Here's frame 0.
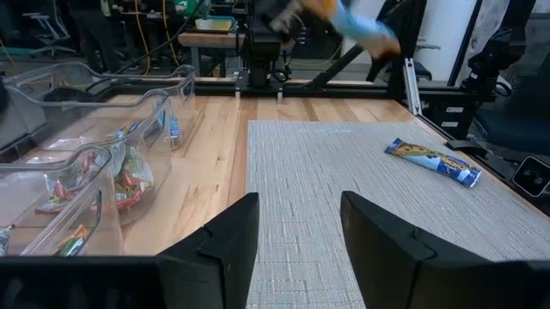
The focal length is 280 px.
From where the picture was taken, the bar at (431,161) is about 16.7 in away.
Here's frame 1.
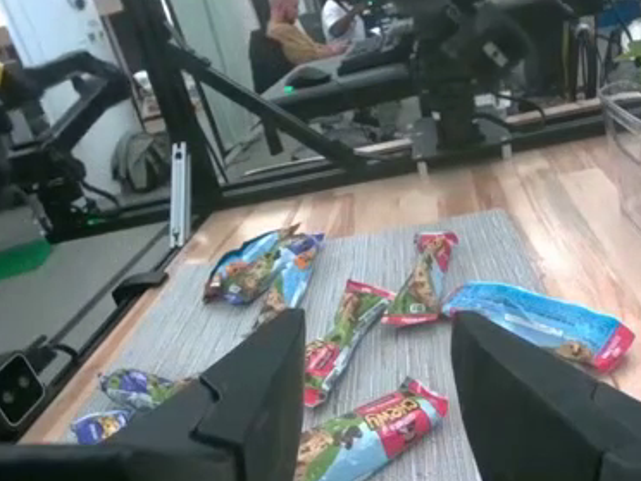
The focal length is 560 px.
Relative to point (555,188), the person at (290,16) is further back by 106.1 in.
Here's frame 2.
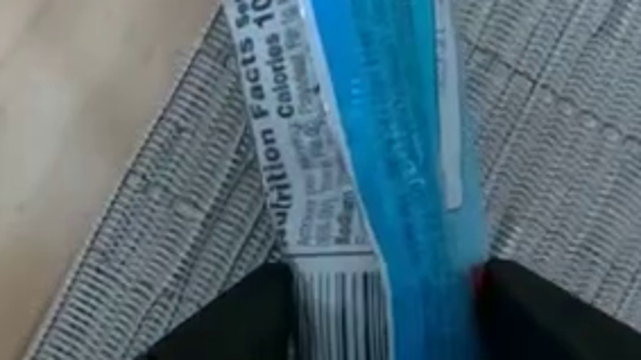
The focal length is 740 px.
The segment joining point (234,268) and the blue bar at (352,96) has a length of 1.5 in.
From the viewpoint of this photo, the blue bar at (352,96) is 3.5 in away.
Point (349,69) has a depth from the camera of 3.5 in.
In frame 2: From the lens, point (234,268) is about 4.5 in away.
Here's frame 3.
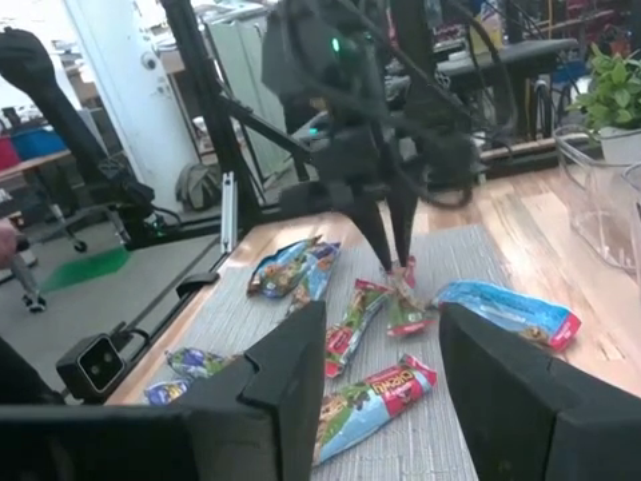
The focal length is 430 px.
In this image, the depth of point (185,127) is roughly 163.2 in.
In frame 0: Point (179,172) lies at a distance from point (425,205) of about 13.3 in.
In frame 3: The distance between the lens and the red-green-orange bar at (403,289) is 16.4 in.
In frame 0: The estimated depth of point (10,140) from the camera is 16.9 in.
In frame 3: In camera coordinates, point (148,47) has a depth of 150.5 in.
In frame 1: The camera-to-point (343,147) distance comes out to 30.7 in.
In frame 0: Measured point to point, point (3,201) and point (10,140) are 9.0 in apart.
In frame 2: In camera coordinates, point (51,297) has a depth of 4.5 in.
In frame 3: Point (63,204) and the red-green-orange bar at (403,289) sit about 161.3 in from each other.
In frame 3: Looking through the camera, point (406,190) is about 14.5 in away.
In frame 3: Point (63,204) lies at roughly 149.9 in from the camera.
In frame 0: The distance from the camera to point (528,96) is 65.0 in.
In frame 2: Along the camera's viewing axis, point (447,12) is 3.8 in out.
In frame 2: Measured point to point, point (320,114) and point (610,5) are 2.3 in apart.
